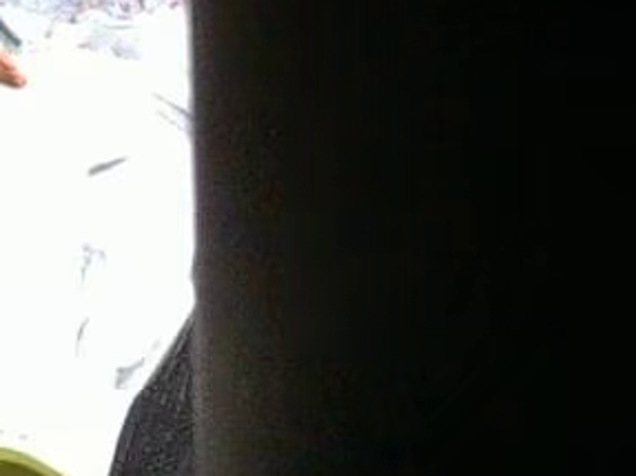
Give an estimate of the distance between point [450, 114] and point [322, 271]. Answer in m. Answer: 0.014
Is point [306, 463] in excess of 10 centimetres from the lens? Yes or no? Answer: no
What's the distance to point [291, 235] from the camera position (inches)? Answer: 2.5
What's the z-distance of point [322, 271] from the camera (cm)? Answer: 6.4
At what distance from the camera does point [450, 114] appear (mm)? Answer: 60
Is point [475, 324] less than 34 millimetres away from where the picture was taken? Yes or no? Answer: no
